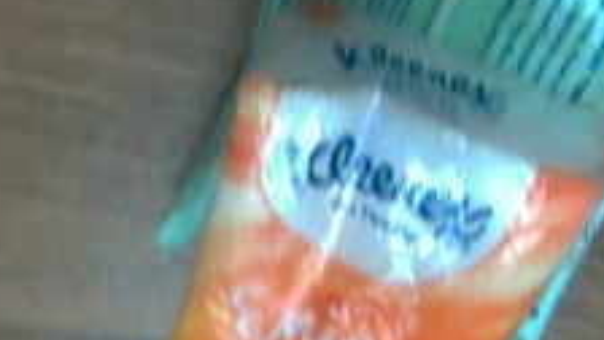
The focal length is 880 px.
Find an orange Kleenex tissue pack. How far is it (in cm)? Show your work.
Location: (411, 195)
Edges: (220, 192), (537, 300)
Size in the image = sqrt((537 - 220)^2 + (300 - 192)^2) = 335 px
Real size ≈ 4.9 cm
Distance from the camera = focal length * real size / size in the image = 880 * 4.9 / 335 = 12.9 cm
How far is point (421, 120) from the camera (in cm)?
11.8
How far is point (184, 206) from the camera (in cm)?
19.0
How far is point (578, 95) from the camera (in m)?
0.134
